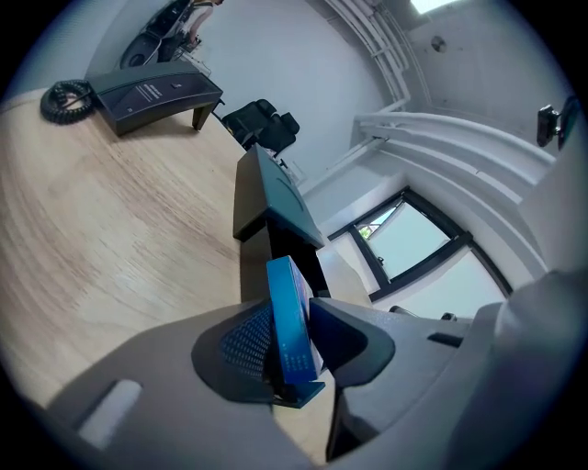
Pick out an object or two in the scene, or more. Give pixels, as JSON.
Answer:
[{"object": "package", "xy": [292, 331]}]

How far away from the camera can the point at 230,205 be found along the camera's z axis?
212 millimetres

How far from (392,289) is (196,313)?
53.39 inches

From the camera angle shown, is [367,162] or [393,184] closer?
[393,184]

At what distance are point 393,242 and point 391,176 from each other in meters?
0.795

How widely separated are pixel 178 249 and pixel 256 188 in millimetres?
125

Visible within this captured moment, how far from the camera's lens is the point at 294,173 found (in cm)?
231.2

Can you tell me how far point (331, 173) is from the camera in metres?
1.942

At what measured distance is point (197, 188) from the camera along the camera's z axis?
169mm

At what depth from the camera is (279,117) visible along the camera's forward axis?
1.656 meters

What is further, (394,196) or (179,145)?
(394,196)

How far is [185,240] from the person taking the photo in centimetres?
12.1

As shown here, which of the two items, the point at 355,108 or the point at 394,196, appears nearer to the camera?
the point at 394,196

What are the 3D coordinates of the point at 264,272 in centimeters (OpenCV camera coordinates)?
(-2.8, 4.1, 13.5)

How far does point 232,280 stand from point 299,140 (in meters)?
2.441

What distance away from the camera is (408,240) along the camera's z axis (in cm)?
132.4

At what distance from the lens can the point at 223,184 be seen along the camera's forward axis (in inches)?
8.95

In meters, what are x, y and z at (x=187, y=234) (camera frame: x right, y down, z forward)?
(-0.111, 0.003, 0.127)
